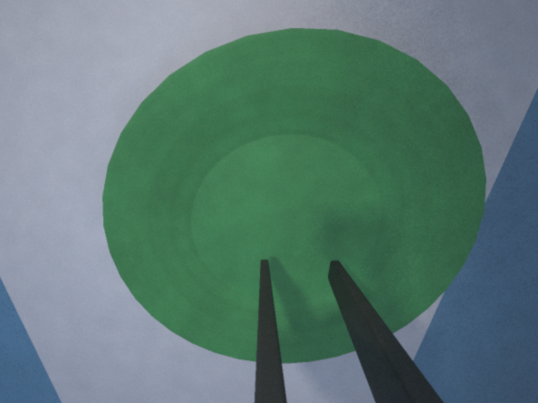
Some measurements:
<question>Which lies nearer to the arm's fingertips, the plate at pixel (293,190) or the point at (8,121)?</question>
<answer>plate at pixel (293,190)</answer>
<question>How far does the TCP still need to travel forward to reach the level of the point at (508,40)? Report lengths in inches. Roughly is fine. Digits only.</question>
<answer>1</answer>
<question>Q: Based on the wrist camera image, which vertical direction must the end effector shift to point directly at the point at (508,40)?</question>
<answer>up</answer>
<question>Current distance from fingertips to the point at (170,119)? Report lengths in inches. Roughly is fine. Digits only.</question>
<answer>5</answer>
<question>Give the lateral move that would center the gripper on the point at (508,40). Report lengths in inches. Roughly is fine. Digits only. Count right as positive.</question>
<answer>4</answer>
